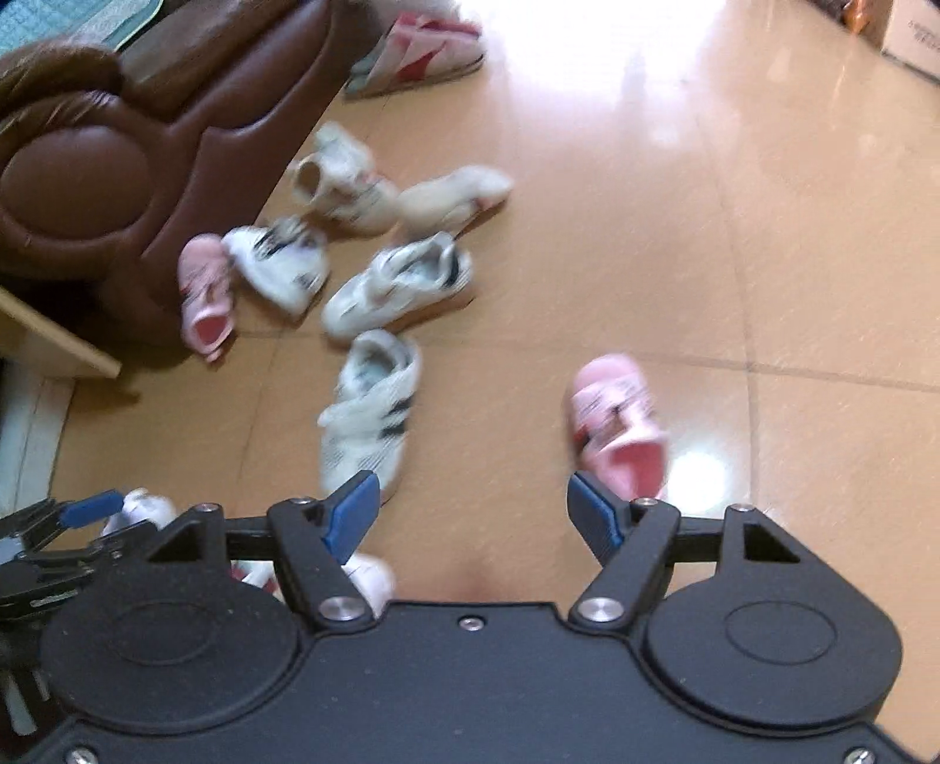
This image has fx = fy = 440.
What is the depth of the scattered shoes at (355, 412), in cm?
38.0
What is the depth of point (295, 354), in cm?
45.4
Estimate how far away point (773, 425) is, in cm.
32.0
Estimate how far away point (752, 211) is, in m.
0.40
